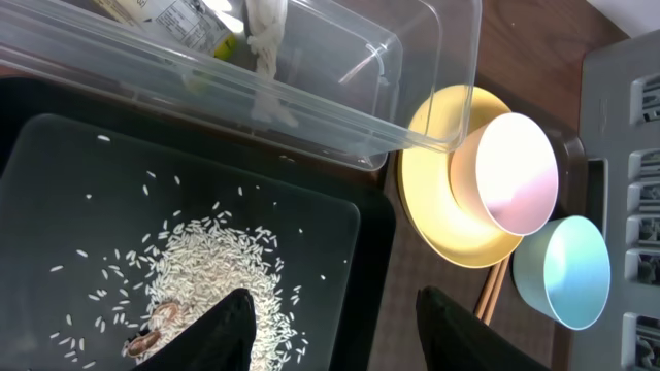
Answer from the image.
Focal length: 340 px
the black tray @ (x=33, y=98) side-to-side offset from the fingertips ... Left by 0.175 m.
the black tray @ (x=33, y=98) forward distance from tips along the approach axis ... 0.125 m.
the black tray @ (x=33, y=98) up/down from approach axis (gripper frame) ... Up by 0.033 m.
